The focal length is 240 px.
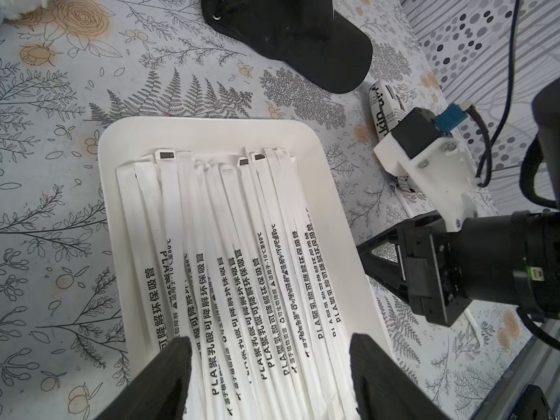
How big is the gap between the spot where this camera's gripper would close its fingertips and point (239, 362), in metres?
0.098

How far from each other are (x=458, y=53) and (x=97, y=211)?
28.24 inches

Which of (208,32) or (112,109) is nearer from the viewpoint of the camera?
(112,109)

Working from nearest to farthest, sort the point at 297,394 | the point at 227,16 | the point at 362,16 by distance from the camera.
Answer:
the point at 297,394 → the point at 227,16 → the point at 362,16

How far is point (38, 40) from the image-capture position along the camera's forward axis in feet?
0.587

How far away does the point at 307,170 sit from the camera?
249 millimetres

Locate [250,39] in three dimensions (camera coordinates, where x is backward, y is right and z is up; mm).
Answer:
(-281, -36, 190)

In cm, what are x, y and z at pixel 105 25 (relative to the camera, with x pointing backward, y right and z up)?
(-20.9, -16.1, 15.9)

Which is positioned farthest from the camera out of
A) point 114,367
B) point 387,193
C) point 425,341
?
point 387,193

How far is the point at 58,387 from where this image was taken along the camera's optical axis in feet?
0.434

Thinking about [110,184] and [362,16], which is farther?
[362,16]

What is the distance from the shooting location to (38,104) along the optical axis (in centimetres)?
16.8

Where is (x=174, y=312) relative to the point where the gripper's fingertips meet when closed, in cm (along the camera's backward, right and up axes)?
(-6.4, -6.7, -1.5)

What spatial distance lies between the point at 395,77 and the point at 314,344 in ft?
1.476

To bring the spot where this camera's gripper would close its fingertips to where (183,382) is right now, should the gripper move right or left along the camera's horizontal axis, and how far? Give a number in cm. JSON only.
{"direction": "left", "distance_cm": 3.0}

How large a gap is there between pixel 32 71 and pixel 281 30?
0.784 ft

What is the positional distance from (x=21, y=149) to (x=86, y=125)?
4.3cm

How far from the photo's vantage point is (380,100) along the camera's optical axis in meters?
0.346

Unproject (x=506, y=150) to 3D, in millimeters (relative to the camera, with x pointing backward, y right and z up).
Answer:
(-506, 456, 113)

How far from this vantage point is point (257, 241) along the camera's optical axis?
0.699 feet

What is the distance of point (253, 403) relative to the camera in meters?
0.168

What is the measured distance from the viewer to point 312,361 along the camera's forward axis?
0.201 meters

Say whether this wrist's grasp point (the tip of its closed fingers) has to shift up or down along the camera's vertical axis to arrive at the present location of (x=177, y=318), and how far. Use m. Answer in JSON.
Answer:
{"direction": "down", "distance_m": 0.019}

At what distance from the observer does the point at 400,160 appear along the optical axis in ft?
0.660

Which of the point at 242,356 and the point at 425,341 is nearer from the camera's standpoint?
the point at 242,356

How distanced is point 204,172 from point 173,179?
0.028 meters

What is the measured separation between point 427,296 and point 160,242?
199 millimetres
